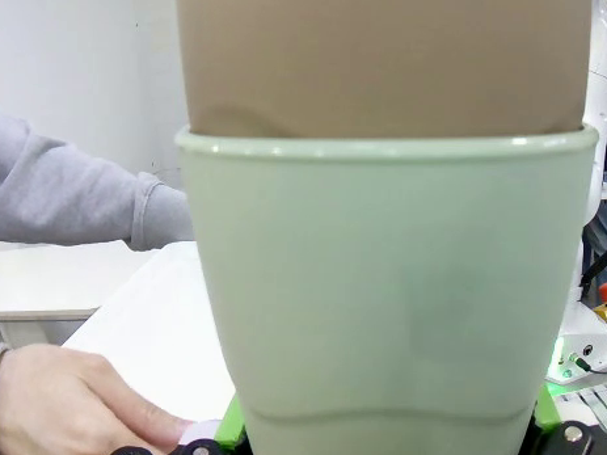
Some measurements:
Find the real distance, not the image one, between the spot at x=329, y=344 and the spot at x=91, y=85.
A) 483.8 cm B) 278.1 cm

B

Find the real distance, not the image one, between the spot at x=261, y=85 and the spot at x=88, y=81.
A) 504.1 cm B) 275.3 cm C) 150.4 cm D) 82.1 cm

B

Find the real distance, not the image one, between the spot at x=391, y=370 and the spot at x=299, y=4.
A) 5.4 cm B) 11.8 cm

A

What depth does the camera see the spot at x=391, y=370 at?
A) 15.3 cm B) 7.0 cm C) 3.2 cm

B

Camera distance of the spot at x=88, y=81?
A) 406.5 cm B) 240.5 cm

B

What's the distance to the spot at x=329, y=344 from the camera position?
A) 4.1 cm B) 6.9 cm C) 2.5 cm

B

